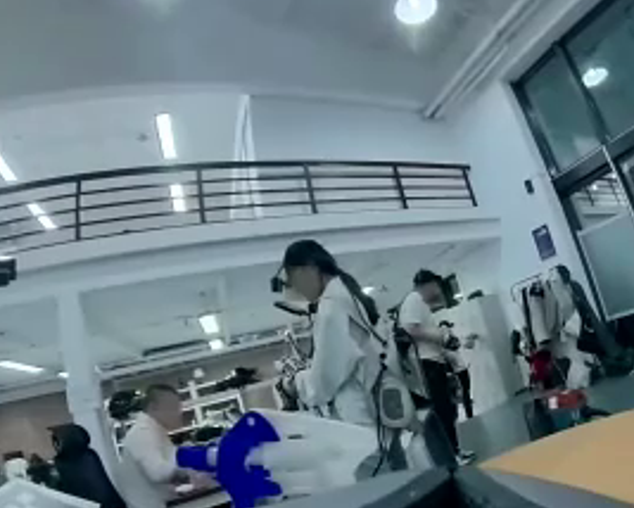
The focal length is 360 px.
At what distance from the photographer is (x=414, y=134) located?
4.489m

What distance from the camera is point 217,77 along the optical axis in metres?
4.431

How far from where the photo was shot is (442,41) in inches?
163.81

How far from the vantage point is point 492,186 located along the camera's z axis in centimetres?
398.6

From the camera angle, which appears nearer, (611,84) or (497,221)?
(611,84)

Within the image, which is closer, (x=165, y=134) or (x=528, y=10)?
(x=528, y=10)

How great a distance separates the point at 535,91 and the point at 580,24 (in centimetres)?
96.1

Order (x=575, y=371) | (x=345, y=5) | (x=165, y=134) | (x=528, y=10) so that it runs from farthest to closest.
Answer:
(x=165, y=134)
(x=345, y=5)
(x=528, y=10)
(x=575, y=371)

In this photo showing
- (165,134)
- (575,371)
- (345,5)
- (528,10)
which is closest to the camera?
(575,371)

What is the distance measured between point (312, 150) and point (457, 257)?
2215mm

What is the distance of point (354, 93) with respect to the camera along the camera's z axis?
4.590 meters

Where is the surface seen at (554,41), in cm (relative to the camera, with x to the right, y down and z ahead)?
(240.0, -252.0, 315.4)

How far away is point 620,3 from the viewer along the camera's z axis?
239.3cm

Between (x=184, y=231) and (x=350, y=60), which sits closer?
(x=184, y=231)

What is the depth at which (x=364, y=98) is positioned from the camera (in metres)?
4.547

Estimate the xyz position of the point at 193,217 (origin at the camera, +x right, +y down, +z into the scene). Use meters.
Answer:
(-1.256, -0.375, 3.873)

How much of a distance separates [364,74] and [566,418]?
4.583m

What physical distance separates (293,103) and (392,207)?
1.778 m

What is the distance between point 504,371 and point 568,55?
3651 mm

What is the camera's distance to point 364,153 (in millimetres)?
4263

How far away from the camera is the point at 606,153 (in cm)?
276.9

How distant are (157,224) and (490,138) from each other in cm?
382.6

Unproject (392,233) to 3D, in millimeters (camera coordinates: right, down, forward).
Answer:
(783, -222, 3787)
